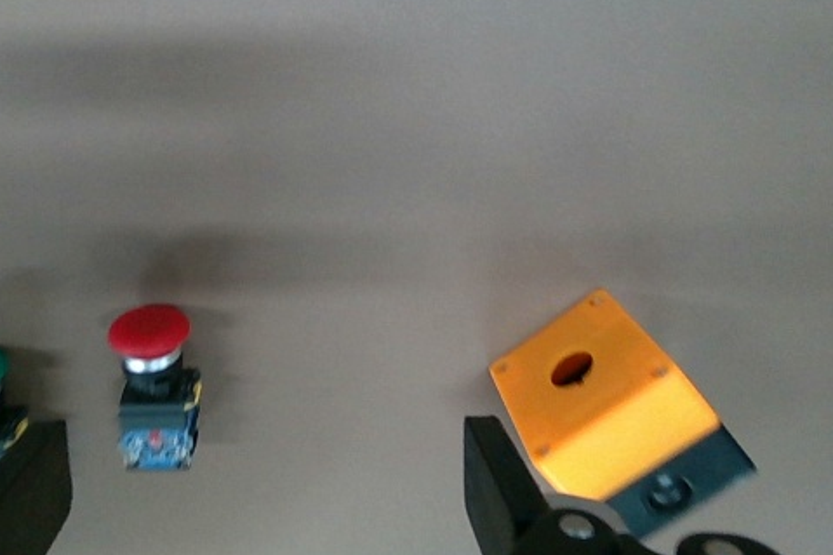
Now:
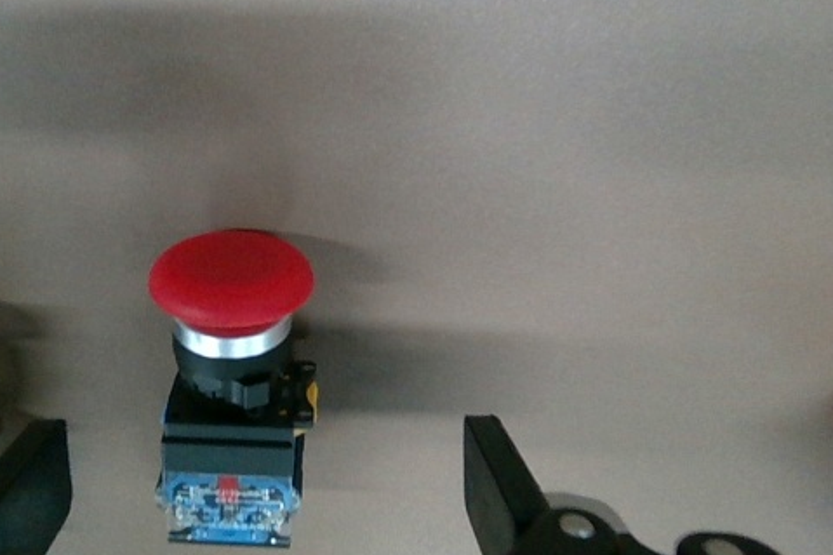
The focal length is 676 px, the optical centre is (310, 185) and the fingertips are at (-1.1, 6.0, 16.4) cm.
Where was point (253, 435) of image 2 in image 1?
[163, 409]
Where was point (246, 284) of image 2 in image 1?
[155, 333]
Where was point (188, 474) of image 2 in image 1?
[134, 431]
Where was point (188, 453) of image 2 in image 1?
[131, 421]
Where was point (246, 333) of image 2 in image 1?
[156, 357]
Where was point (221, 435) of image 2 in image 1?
[146, 411]
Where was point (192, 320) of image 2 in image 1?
[129, 354]
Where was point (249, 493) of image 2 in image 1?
[166, 439]
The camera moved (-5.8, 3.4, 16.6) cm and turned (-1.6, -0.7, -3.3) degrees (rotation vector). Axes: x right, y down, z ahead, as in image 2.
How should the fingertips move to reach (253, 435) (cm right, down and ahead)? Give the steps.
In image 1: (163, 409)
Lens distortion: small
Corrected for the turn = (163, 409) rotated by (1.6, 0.7, 3.3) degrees = (161, 379)
Parallax in x = 161 − 253 = -92 px
Pixels from centre = 161 − 310 = -149 px
Depth = (focal length × move right − pixels from centre × move ahead) / parallax = (676 × (-5.8) − (-149) × 16.6) / (-92) = (-3920.8 − (-2473.4)) / (-92) = -1447.4 / (-92) = 15.7 cm
Right of the camera = (x − centre x) × depth / focal length = (253 − 310) × 15.7 / 676 = -1.3 cm
Down from the camera = (y − centre y) × depth / focal length = (435 − 185) × 15.7 / 676 = 5.8 cm
From the fingertips = (right, down, depth) − fingertips = (-1.3, 5.8, 15.7) − (-1.1, 6.0, 16.4) = (-0.2, -0.2, -0.7) cm
Is that point where the fingertips would close? yes
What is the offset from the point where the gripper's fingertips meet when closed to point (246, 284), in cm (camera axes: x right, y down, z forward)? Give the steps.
In image 1: (155, 333)
Lens distortion: small
Corrected for the turn = (155, 333) rotated by (1.6, 0.7, 3.3) degrees = (157, 304)
Parallax in x = 157 − 246 = -89 px
Pixels from centre = 157 − 310 = -153 px
Depth = (focal length × move right − pixels from centre × move ahead) / parallax = (676 × (-5.8) − (-153) × 16.6) / (-89) = (-3920.8 − (-2539.8)) / (-89) = -1381 / (-89) = 15.5 cm
Right of the camera = (x − centre x) × depth / focal length = (246 − 310) × 15.5 / 676 = -1.5 cm
Down from the camera = (y − centre y) × depth / focal length = (284 − 185) × 15.5 / 676 = 2.3 cm
From the fingertips = (right, down, depth) − fingertips = (-1.5, 2.3, 15.5) − (-1.1, 6.0, 16.4) = (-0.4, -3.7, -0.9) cm
Is that point where the fingertips would close? no
